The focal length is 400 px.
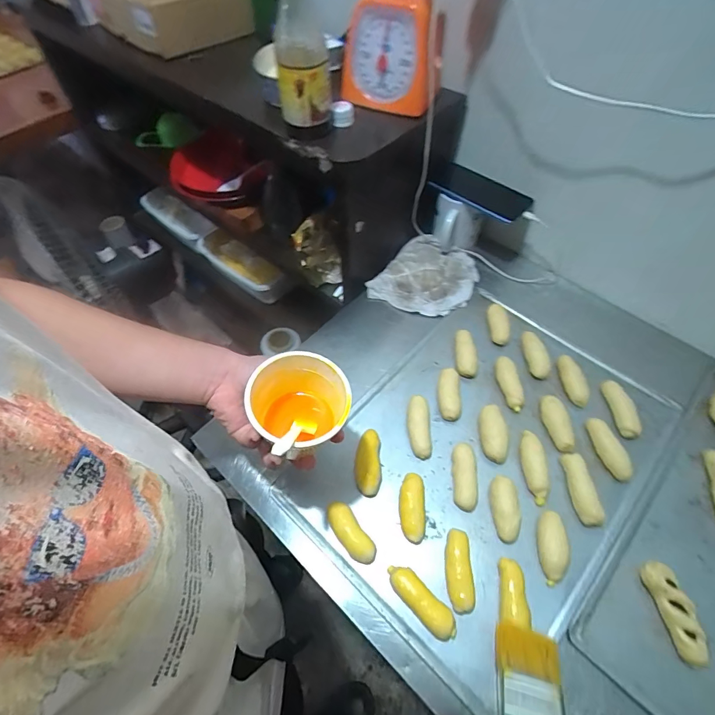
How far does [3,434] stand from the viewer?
177 millimetres

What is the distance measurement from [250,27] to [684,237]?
29.59 inches

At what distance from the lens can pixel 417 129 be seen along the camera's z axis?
0.55m

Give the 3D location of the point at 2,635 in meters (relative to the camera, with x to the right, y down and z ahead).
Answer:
(-0.151, 0.119, 0.172)

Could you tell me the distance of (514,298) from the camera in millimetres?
645

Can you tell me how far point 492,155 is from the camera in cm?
62.5

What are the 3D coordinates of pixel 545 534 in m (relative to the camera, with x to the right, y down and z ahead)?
(0.203, 0.191, 0.436)

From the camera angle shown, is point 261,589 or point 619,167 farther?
point 619,167

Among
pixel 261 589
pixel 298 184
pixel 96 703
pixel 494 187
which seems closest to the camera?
pixel 96 703

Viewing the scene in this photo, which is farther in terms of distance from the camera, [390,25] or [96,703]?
[390,25]

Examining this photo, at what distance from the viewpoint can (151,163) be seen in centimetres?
108.3

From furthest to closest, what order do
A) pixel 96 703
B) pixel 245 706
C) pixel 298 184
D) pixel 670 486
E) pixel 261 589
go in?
pixel 298 184, pixel 670 486, pixel 261 589, pixel 245 706, pixel 96 703

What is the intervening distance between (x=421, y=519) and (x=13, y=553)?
37.6 cm

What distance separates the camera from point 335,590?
43.8 cm

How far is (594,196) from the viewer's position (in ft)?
1.83

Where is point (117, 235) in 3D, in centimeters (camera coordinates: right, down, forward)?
(-74.3, -37.7, 124.7)

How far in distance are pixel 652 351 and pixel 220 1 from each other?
2.939 feet

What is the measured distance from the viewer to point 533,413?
53.3 centimetres

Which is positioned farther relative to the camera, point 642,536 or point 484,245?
point 484,245

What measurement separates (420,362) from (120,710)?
46.6 cm

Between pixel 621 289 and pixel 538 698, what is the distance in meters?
0.56

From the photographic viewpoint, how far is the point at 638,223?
1.814 ft

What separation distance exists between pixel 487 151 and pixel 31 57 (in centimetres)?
160.7
